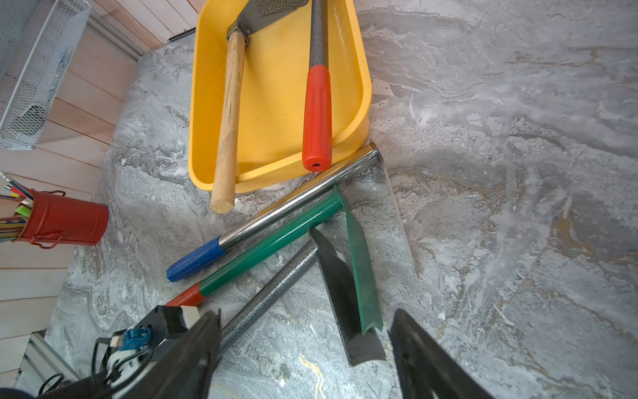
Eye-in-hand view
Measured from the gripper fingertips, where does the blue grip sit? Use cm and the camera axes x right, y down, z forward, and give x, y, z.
(-15.2, 3.1, 23.1)

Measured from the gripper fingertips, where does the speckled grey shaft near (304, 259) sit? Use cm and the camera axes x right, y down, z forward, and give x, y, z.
(-0.3, 1.7, 16.0)

